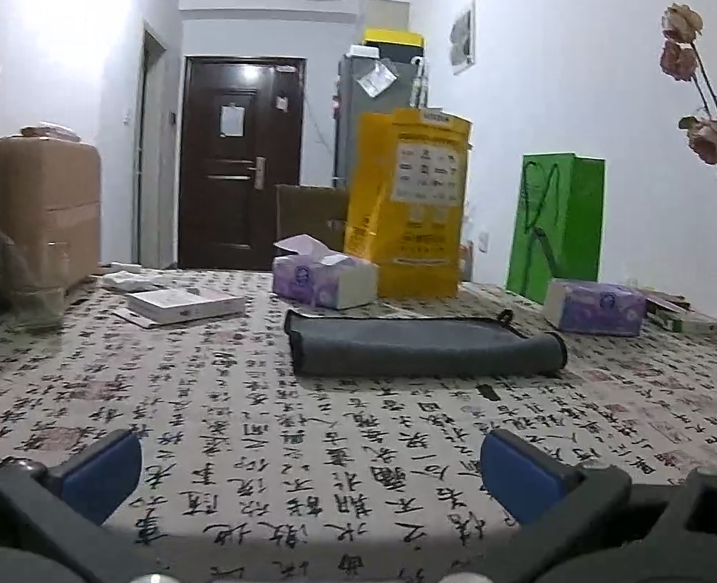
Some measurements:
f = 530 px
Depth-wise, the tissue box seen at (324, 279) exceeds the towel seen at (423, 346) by 23.4 centimetres.
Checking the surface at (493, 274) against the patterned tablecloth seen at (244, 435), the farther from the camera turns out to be the surface at (493, 274).
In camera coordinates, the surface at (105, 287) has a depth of 77.3 centimetres.
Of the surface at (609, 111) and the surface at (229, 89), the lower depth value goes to the surface at (609, 111).
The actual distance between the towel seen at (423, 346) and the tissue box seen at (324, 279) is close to 26.7 centimetres.
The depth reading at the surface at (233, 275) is 94.9 centimetres.
